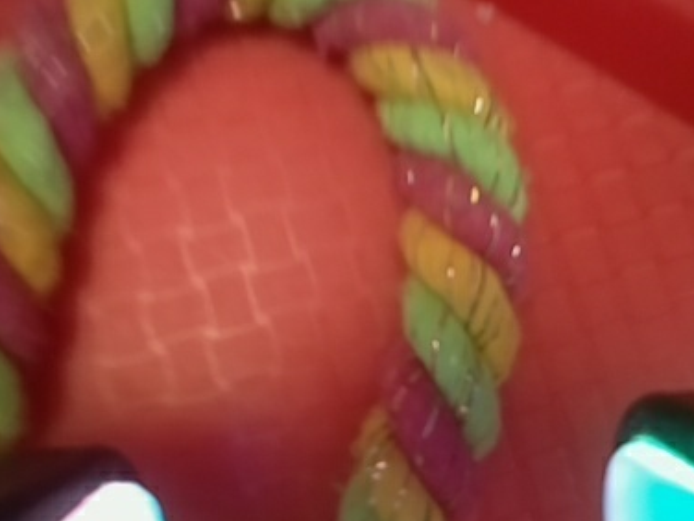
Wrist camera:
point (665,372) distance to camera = 10.4 cm
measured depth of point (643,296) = 10.6 cm
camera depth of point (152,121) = 11.0 cm
